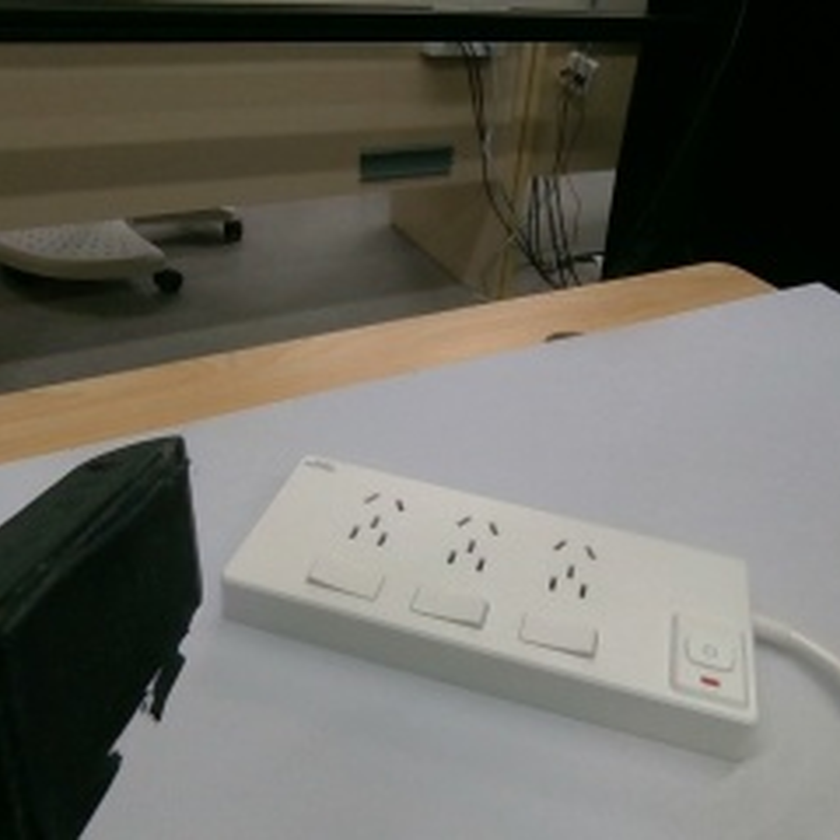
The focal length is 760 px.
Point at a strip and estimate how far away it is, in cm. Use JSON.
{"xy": [495, 593], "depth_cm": 31.2}
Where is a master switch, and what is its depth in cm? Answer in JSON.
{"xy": [708, 659], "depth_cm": 29.3}
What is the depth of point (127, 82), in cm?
125.2
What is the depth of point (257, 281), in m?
1.917
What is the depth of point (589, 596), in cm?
31.5
